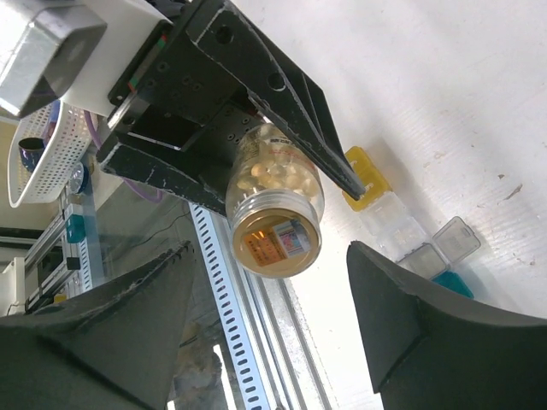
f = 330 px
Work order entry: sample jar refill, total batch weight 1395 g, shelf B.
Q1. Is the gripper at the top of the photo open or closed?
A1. It is partly closed, with its jaws around a jar.

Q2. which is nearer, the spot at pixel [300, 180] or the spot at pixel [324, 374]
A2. spot at pixel [300, 180]

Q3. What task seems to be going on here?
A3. A robot seems to be picking up or moving a clear jar over a white table.

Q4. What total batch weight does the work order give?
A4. 1395 g

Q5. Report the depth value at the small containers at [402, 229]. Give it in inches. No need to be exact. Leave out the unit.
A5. 12

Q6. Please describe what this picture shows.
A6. A black robot gripper holds a clear jar with small tan pieces inside above a white surface, with a few small yellow, clear and teal containers nearby and a white basket off to the left.

